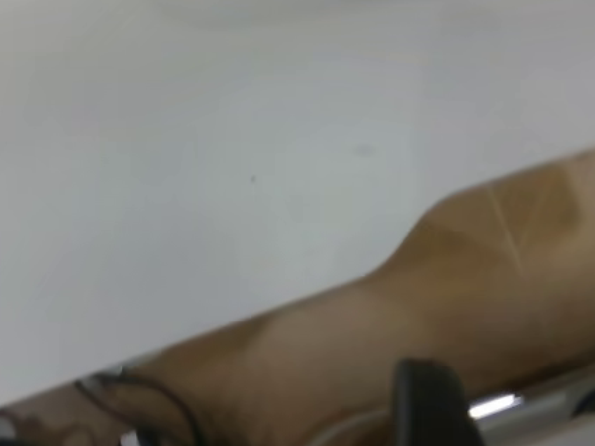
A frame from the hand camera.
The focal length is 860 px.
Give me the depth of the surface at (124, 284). Approximately 0.432 m.
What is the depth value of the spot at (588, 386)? Approximately 0.876 m.
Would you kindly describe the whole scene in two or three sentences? The photo is blurry, with a large plain white or pale grey surface filling much of the upper left. Below it runs a brown area with an uneven, curving edge. Along the bottom there are dark cable-like shapes on the left, a blurred dark shape near the middle, and a bright reflection on something pale to the right.
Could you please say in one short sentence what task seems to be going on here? It isn't clear from this blurry view what task is going on.
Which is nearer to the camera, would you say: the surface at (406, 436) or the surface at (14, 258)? The surface at (406, 436).
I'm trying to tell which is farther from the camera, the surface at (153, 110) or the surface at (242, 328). The surface at (242, 328).
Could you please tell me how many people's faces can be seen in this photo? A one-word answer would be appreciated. Zero
